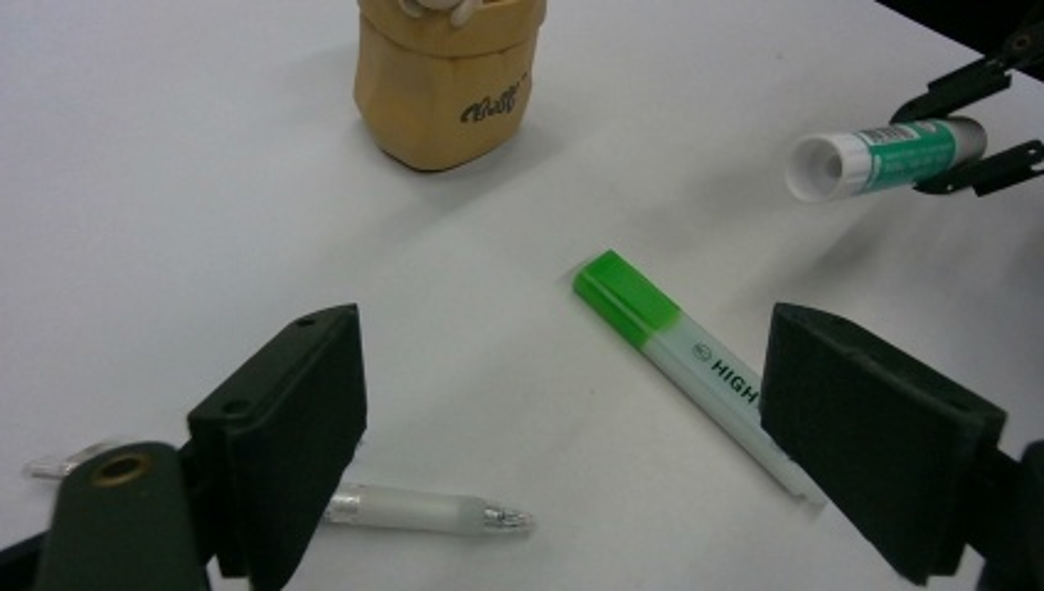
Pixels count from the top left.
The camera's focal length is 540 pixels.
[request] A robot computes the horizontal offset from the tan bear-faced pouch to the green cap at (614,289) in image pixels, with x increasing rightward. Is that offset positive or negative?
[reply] positive
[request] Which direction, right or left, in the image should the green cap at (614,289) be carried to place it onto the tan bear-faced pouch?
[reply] left
